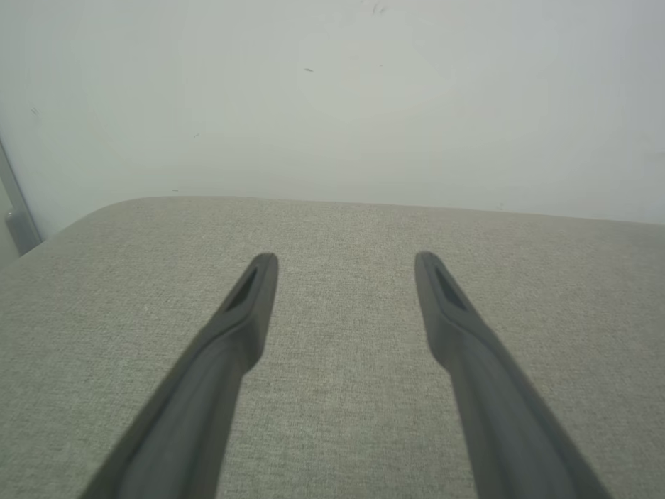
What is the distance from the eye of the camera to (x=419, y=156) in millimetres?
624

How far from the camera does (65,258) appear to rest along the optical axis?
0.38 meters

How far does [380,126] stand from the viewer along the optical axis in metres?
0.60

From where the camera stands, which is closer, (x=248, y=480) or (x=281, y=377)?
(x=248, y=480)

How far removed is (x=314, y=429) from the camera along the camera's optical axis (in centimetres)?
21.2

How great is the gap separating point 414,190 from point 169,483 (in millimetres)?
648

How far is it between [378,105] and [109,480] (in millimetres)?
613

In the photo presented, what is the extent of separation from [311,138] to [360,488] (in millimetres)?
554

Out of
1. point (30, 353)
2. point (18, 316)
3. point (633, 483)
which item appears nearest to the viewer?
point (633, 483)

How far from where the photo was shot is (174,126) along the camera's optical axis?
0.65 m

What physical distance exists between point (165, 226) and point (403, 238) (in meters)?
0.28

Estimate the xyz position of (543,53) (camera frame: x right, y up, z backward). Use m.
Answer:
(0.335, 0.312, -0.515)

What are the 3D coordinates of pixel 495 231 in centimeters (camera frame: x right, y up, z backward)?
(19.9, 2.2, -41.7)

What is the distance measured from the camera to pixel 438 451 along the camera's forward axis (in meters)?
0.20

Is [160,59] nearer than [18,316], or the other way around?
[18,316]

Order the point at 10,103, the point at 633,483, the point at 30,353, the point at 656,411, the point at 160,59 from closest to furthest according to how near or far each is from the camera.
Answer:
the point at 633,483, the point at 656,411, the point at 30,353, the point at 160,59, the point at 10,103

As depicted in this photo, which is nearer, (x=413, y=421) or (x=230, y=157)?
(x=413, y=421)

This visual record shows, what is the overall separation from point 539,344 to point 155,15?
0.69 m

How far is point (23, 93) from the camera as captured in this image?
0.64 meters

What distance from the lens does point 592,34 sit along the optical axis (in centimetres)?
49.4

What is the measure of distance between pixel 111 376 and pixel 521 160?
2.170 feet

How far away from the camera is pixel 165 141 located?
0.67 m

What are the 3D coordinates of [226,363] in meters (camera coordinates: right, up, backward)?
(-0.022, -0.024, -0.075)
